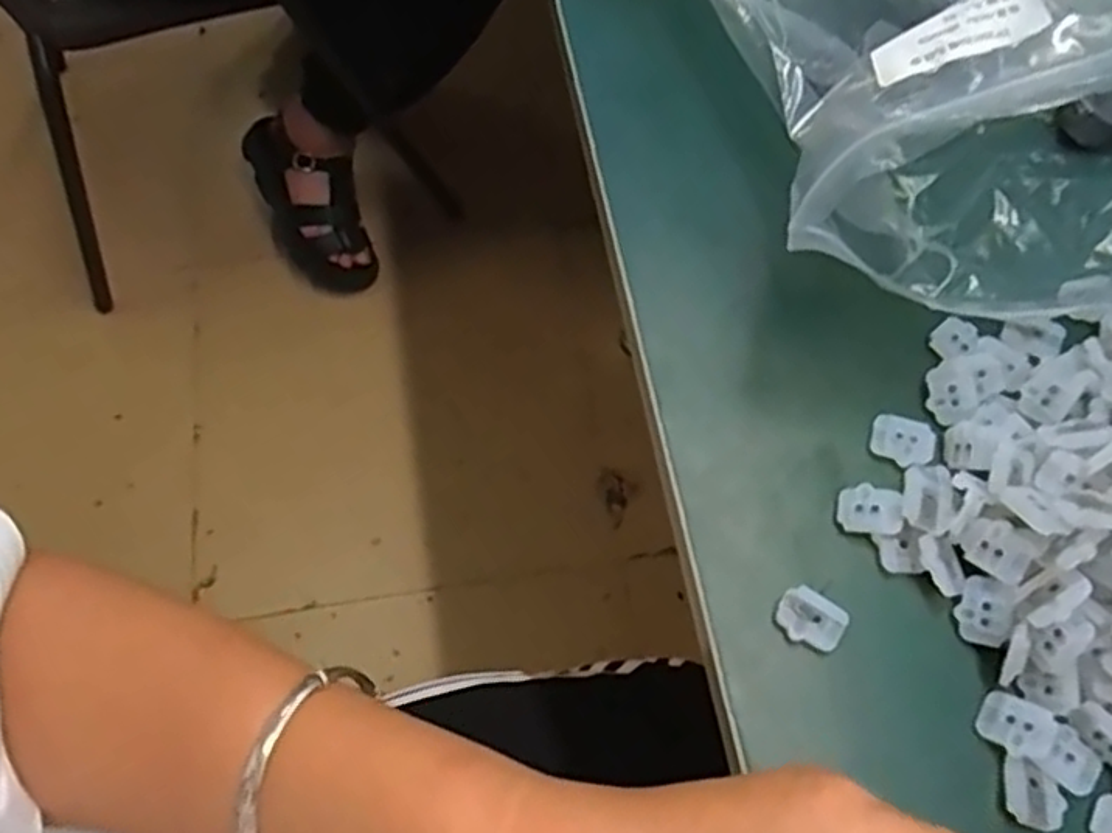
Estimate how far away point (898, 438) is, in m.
0.328
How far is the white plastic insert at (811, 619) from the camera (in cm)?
30.1
